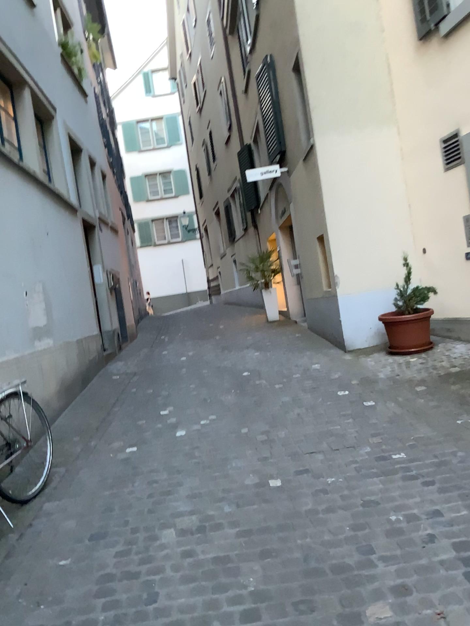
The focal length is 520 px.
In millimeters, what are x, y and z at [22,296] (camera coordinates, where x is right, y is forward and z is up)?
(-1831, 4500, 89)

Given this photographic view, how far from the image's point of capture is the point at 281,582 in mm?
2150

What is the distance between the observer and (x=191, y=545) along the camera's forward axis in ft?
8.27

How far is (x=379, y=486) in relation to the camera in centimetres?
286

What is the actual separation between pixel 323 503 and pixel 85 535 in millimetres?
1268

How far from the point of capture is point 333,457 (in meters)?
3.35

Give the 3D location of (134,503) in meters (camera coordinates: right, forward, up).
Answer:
(-0.58, 3.06, -1.16)

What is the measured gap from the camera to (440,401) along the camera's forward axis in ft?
13.5

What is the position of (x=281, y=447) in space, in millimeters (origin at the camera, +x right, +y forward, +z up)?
(333, 3646, -991)

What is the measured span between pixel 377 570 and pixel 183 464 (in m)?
1.72

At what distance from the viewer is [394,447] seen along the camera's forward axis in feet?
11.0

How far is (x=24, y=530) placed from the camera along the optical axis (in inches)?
114

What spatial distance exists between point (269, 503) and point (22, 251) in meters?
3.12

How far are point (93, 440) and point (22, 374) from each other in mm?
831

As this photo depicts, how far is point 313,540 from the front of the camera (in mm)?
2416

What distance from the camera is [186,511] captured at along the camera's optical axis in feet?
9.46
